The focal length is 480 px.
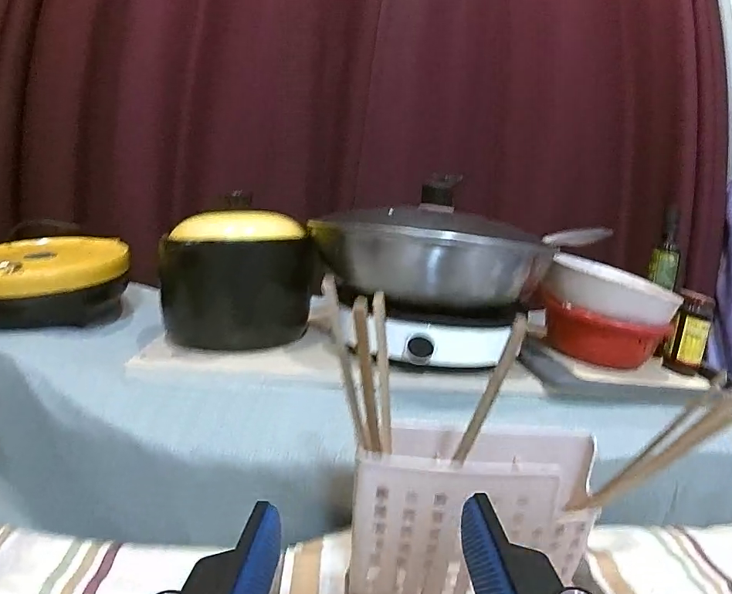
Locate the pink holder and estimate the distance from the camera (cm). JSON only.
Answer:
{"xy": [441, 531], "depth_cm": 28.5}

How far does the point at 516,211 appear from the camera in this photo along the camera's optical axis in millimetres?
973

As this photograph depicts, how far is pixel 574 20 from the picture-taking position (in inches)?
34.41

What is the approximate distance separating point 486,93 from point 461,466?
2.787ft

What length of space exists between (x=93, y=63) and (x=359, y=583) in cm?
112.5

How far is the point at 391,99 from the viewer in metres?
0.90

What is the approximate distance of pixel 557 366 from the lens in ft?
1.92

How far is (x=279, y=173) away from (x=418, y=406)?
2.079ft

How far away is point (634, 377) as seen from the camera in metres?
0.58

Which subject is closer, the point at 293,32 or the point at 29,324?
the point at 29,324

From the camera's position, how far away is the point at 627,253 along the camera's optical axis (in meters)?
0.99

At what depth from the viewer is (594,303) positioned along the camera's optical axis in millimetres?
573

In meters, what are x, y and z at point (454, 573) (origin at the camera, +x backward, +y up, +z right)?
(-0.291, -0.195, 0.064)

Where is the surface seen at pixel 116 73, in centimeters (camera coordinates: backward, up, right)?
(-85.7, 52.1, -53.4)

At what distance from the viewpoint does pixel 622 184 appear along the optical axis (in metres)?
0.96

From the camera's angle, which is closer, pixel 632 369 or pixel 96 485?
pixel 96 485

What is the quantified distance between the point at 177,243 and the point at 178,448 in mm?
254

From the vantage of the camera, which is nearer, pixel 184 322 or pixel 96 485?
pixel 96 485
